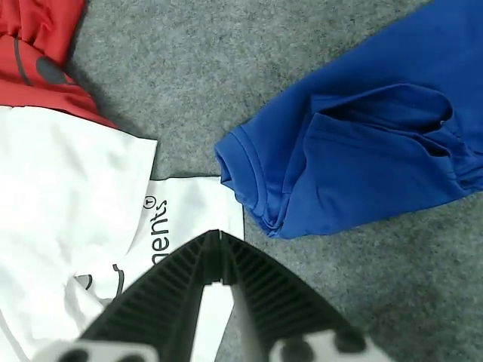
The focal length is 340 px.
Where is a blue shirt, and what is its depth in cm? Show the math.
Pixel: (374, 139)
Endpoints: (334, 61), (417, 209)
Size in pixels = √((417 - 334)² + (209 - 61)²) = 170 px
Actual size ≈ 12.5 cm
Depth = focal length · actual size / size in pixels = 340 · 12.5 / 170 = 25.0 cm
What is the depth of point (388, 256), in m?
0.25
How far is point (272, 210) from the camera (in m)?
0.26
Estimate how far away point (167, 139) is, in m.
0.29
